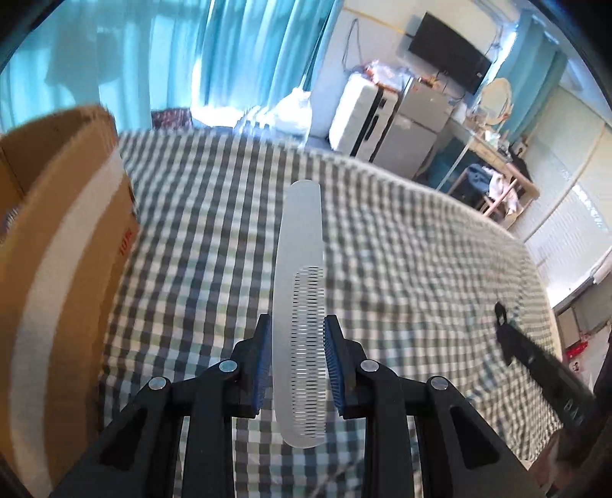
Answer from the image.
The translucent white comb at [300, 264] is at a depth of 136 mm.
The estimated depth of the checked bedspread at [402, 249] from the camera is 293 mm.
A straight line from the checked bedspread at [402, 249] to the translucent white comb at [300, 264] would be 210 mm long.
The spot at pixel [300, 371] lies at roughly 111 mm from the camera.
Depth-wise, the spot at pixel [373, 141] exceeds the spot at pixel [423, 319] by 1159 mm.
